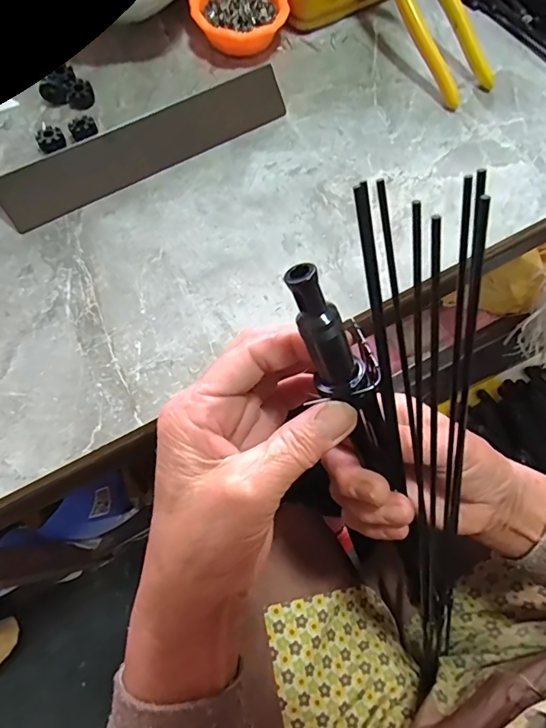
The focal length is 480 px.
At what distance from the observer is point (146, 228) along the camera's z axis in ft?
1.08

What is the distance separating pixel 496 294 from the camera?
1008mm

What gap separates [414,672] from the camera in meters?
0.41

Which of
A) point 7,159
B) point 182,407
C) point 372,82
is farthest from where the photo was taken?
point 372,82

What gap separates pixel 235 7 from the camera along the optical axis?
1.312 ft

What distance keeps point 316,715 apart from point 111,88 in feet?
1.68

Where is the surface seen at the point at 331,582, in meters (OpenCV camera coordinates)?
(0.051, 0.190, 0.416)

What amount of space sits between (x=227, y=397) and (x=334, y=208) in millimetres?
191

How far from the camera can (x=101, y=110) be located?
0.37m

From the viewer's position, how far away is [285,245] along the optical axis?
32.9 centimetres

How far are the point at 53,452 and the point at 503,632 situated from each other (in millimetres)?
374

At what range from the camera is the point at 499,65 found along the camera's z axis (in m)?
0.41

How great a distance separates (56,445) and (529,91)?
1.485ft

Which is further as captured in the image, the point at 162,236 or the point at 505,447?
the point at 505,447

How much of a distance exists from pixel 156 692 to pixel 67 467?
12.6cm

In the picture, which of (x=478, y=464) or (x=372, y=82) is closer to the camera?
(x=478, y=464)

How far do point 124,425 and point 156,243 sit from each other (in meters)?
0.13

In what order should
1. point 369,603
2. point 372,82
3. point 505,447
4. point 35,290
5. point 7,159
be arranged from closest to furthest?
point 35,290
point 7,159
point 372,82
point 369,603
point 505,447

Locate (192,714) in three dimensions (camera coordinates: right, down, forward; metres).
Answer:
(-0.035, 0.152, 0.208)

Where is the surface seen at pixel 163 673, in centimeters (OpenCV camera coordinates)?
(-4.8, 13.4, 20.7)

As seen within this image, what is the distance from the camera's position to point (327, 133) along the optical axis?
14.55 inches

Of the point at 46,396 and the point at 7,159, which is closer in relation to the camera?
the point at 46,396

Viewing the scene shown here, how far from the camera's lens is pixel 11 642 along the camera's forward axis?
2.567 ft
